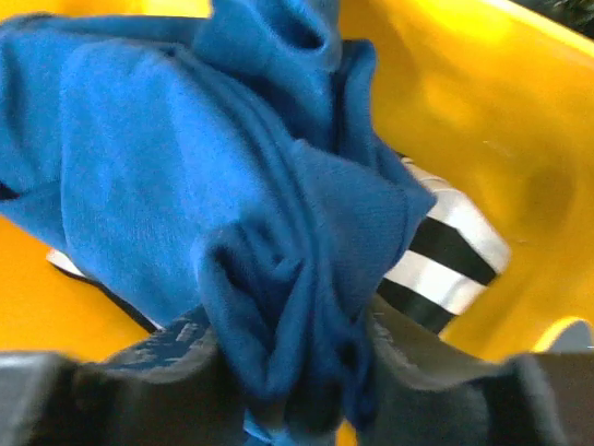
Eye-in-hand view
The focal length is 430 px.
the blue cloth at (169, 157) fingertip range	2.3 in
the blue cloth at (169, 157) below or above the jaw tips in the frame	above
